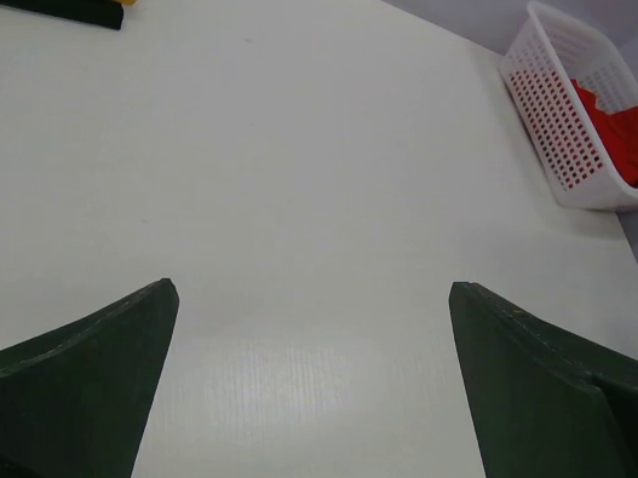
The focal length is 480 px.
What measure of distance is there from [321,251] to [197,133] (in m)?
0.153

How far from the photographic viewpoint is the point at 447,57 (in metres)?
0.720

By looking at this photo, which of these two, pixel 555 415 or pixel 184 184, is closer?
pixel 555 415

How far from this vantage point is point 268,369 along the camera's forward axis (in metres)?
0.362

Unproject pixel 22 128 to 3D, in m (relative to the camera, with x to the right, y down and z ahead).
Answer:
(-0.218, -0.081, 0.352)

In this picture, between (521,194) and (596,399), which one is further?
(521,194)

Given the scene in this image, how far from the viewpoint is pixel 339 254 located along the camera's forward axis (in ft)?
1.459

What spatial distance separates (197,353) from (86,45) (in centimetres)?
28.3

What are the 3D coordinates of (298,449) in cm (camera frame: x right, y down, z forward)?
(-1.5, 15.4, 34.6)

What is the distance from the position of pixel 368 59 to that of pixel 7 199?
44.7 cm

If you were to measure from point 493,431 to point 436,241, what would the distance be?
420 millimetres

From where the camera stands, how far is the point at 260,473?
326 millimetres

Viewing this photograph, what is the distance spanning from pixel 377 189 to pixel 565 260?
31.3cm

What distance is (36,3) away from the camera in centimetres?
39.7

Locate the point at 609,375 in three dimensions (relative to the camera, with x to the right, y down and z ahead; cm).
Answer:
(4.6, 2.2, 7.3)

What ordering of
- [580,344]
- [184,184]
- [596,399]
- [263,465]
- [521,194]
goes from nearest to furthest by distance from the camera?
[596,399]
[580,344]
[263,465]
[184,184]
[521,194]

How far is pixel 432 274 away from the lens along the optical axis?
0.493m

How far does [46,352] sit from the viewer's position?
91 mm

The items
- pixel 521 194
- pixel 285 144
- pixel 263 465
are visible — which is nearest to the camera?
pixel 263 465

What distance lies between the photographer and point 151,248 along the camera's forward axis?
1.180ft

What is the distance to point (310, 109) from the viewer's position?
0.513 meters

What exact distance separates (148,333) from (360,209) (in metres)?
0.371
